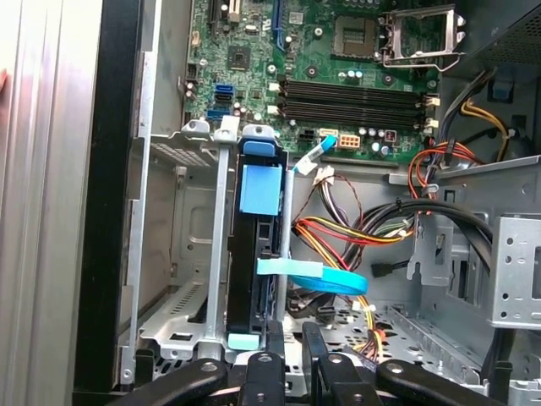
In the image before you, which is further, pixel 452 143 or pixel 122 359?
pixel 452 143

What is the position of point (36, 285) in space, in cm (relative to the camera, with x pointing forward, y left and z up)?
(33.3, 23.6, -7.9)

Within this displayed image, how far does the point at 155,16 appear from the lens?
0.555 feet

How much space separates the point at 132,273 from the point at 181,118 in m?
0.189

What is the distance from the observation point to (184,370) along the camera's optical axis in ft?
0.332

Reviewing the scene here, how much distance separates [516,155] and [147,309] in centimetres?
37.0

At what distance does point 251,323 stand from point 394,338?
0.139m

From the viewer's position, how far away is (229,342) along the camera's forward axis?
6.88 inches

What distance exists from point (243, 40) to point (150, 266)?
8.87 inches

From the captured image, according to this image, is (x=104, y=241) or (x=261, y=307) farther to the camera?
(x=261, y=307)

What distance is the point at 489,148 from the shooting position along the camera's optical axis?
1.101 ft

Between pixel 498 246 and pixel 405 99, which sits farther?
pixel 405 99

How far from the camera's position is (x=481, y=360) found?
23.1 cm

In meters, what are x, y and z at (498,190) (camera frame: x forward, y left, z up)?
(0.230, -0.158, 0.012)

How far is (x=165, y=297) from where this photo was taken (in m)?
0.280

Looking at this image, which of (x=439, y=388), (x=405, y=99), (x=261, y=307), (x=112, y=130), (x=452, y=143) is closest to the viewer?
(x=439, y=388)

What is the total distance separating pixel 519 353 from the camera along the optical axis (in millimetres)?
198

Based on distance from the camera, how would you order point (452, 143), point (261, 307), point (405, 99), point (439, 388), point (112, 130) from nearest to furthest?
point (439, 388) < point (112, 130) < point (261, 307) < point (452, 143) < point (405, 99)

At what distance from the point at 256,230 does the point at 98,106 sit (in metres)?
0.101

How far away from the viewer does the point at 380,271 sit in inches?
13.16

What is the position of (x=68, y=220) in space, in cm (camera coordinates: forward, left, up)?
(33.4, 20.4, -1.3)

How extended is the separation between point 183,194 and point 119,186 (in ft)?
0.557

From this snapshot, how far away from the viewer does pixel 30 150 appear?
332 millimetres
